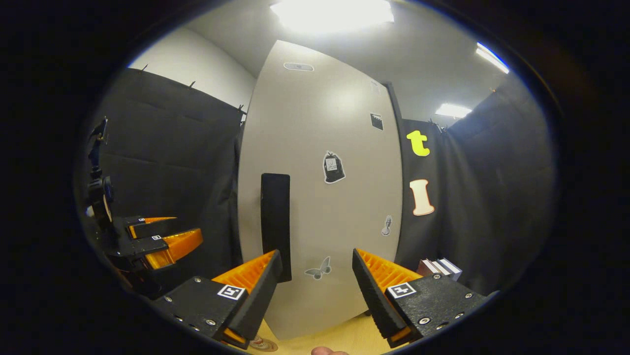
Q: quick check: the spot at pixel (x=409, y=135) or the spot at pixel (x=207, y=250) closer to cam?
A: The spot at pixel (x=207, y=250).
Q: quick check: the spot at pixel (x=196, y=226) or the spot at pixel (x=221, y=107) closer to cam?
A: The spot at pixel (x=196, y=226).
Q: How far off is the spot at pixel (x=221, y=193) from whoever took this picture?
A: 82.7 centimeters.
